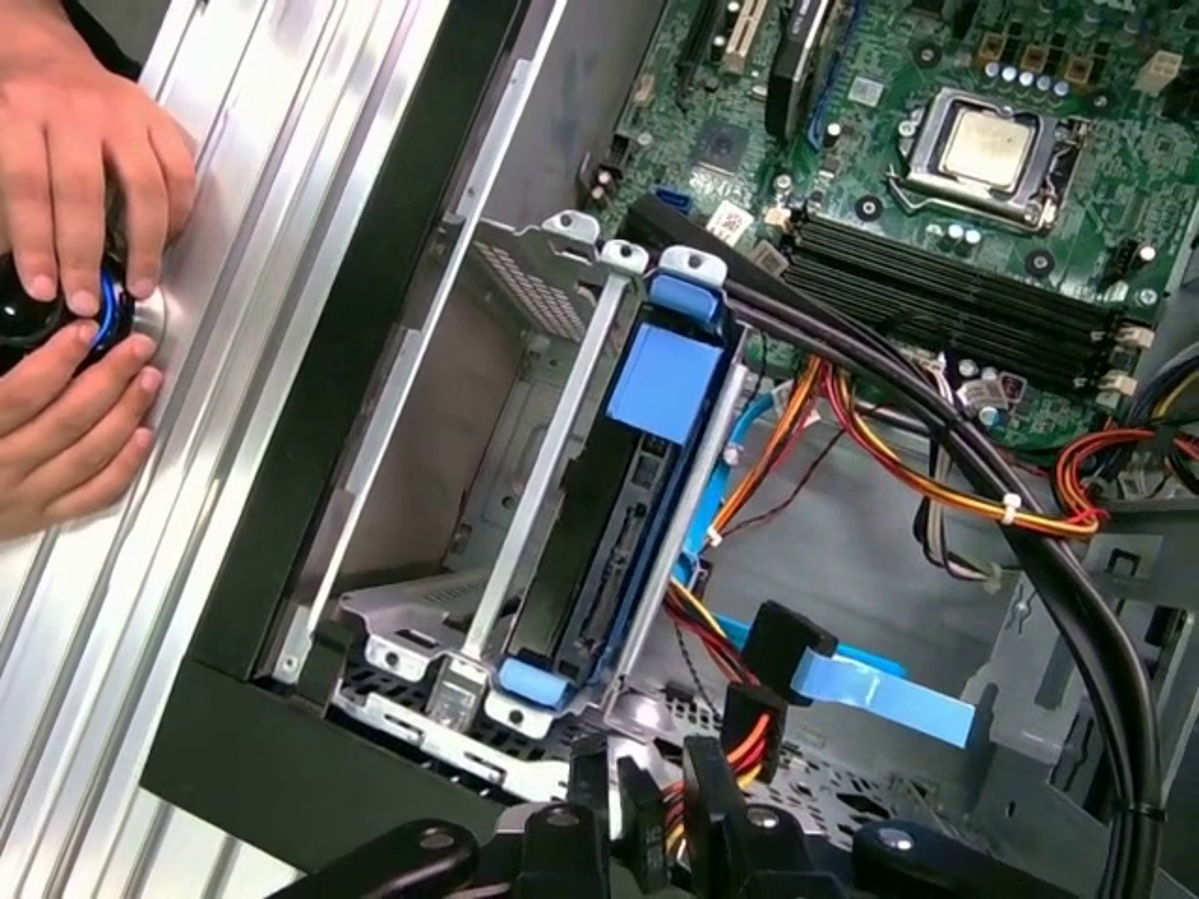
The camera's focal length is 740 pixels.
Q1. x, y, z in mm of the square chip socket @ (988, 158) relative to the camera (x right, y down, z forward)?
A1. (168, -130, 317)

